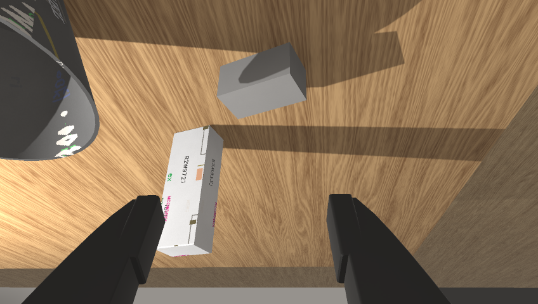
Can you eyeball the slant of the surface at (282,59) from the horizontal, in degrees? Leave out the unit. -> 90
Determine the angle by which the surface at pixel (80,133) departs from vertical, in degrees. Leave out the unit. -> 27
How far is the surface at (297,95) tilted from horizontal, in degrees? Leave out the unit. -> 0
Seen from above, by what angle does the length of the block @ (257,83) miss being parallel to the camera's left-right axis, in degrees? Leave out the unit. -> 26
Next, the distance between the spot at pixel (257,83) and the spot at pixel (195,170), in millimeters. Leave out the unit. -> 102
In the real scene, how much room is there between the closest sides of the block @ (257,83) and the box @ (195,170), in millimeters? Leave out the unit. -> 54
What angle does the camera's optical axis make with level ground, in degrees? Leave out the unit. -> 31
